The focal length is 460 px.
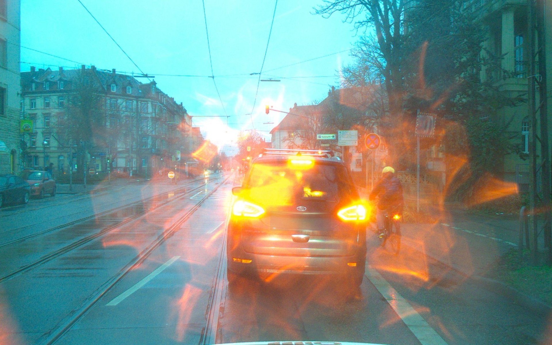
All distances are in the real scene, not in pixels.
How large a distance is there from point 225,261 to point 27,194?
22.2 metres

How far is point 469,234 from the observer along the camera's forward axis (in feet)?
37.4

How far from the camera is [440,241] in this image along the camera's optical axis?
1072cm

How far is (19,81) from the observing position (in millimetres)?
37166

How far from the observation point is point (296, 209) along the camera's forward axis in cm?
553

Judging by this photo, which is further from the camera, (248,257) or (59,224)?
(59,224)

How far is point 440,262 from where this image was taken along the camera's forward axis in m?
8.57

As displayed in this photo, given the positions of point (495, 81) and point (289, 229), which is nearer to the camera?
point (289, 229)

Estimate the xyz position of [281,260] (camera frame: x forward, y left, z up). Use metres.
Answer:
(5.44, -0.01, -1.01)

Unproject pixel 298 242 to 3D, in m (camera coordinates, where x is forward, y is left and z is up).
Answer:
(5.47, -0.21, -0.82)

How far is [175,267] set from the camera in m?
7.28

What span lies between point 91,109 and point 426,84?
52.6 m

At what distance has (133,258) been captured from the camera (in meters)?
7.99

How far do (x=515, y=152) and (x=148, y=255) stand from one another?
19.3m

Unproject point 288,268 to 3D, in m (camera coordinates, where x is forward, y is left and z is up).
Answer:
(5.44, -0.09, -1.10)

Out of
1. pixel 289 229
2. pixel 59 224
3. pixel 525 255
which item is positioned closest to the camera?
pixel 289 229

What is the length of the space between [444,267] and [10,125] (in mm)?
36663

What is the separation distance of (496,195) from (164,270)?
16.7 metres

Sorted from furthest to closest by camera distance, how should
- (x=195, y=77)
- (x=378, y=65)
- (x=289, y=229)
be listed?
(x=195, y=77)
(x=378, y=65)
(x=289, y=229)

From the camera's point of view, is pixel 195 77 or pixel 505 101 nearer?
pixel 505 101

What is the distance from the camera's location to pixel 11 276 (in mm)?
6803

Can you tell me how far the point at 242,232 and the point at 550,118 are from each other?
16.2 feet

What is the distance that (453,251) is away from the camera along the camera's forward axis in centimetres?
938
